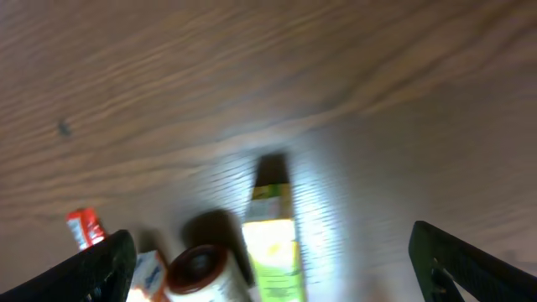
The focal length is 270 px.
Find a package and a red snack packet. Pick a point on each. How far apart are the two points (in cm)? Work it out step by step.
Package: at (273, 247), depth ≈ 21.4 cm
Red snack packet: at (82, 219), depth ≈ 28.7 cm
Difference across the image ≈ 20.1 cm
Depth difference = 28.7 − 21.4 = 7.3 cm
Distance = √(difference across the image² + depth difference²) = √(20.1² + 7.3²) = 21.4 cm
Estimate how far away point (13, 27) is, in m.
0.222
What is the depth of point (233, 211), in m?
0.270
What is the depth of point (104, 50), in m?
0.223
